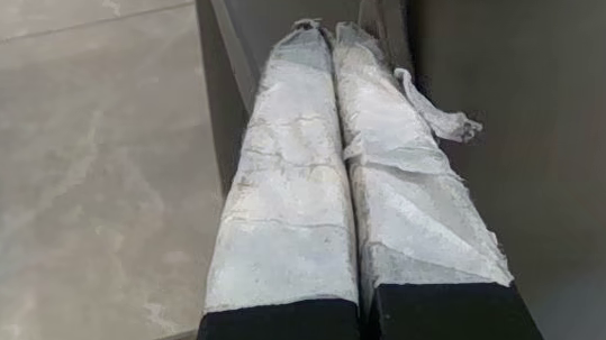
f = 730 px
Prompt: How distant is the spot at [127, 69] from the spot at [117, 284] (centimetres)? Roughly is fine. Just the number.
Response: 41

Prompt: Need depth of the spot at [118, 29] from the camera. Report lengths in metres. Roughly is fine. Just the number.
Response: 1.27

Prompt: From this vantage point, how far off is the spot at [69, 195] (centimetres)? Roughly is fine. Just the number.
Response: 104

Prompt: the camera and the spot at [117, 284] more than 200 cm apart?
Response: No

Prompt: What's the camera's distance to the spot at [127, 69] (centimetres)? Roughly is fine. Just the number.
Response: 121

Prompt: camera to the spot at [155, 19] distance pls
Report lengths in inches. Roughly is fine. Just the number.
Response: 51

